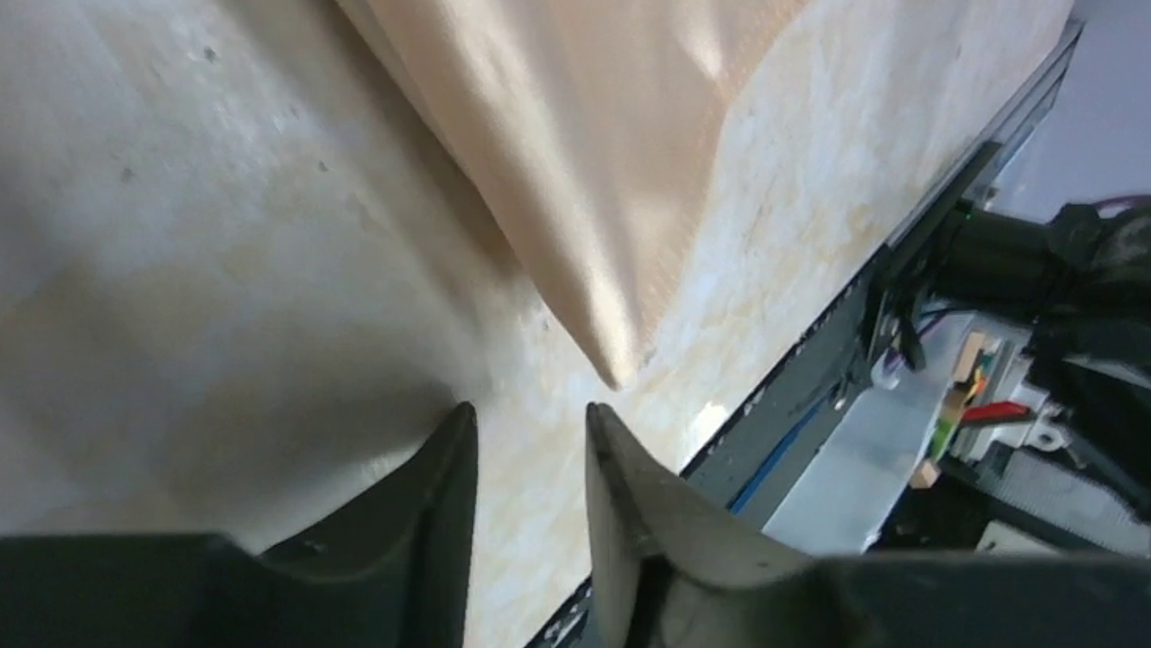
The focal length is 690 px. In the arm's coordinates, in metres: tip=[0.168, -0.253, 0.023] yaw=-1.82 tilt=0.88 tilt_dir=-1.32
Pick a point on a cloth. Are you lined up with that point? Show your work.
Cloth: pixel (569, 60)
Going straight down, the gripper lands at: (490, 397)
Error right in the image: about 0.012 m
Error up in the image: about 0.072 m
Image right, in the arm's axes = (cos(yaw), sin(yaw)) = (cos(-1.82), sin(-1.82)) = (-0.247, -0.969)
Image up, in the arm's axes = (-sin(yaw), cos(yaw)) = (0.969, -0.247)
Move = error right * image right + error up * image up = 0.012 * (-0.247, -0.969) + 0.072 * (0.969, -0.247) = (0.067, -0.029) m
Goal = tip + move = (0.168, -0.253) + (0.067, -0.029) = (0.235, -0.282) m
Length of the move = sqrt(0.067^2 + (-0.029)^2) = 0.073 m
Lined up (within 0.02 m)? 0.073 >= 0.02, so no
